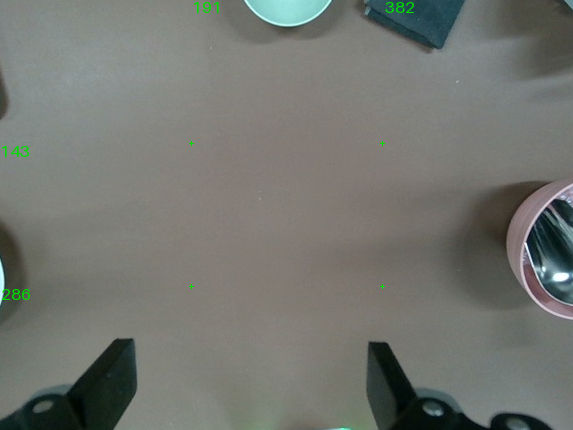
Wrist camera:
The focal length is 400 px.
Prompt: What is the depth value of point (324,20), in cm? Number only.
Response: 51.0

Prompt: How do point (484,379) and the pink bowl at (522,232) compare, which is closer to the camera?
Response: pink bowl at (522,232)

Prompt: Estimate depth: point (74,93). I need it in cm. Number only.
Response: 52.1

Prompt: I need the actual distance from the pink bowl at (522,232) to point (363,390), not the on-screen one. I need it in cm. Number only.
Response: 35.3

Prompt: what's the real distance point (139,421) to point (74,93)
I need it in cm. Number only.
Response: 53.0

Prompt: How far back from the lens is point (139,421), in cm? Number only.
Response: 65.9

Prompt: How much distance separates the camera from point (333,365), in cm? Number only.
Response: 64.4

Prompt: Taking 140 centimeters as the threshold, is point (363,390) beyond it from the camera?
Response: no

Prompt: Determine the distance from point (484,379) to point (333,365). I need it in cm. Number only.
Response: 25.5

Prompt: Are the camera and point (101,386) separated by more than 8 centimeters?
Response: yes

